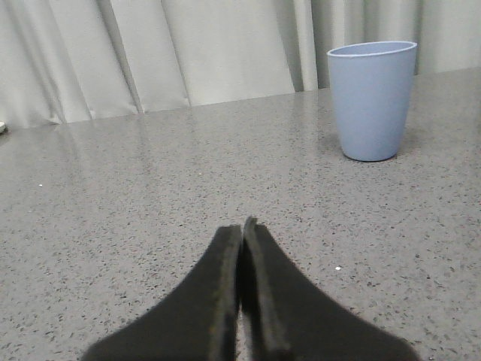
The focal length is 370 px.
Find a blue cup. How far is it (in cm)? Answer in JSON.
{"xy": [372, 100], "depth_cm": 32.9}
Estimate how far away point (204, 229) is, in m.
0.29
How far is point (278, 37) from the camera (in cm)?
63.6
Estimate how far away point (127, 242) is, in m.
0.29
